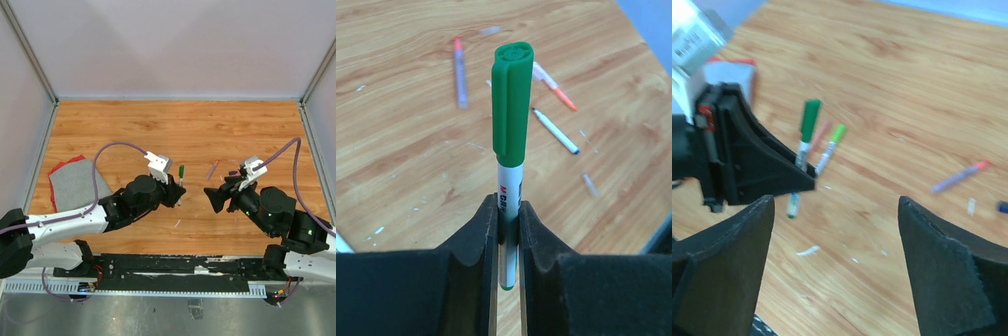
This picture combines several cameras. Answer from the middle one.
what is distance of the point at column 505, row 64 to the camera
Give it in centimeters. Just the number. 7.7
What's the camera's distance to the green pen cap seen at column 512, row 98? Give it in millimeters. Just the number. 83
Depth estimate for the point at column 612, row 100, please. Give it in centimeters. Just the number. 44.4
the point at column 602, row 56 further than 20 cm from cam Yes.
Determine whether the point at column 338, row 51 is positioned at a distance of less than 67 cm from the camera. Yes.
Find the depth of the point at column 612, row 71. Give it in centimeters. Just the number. 46.9
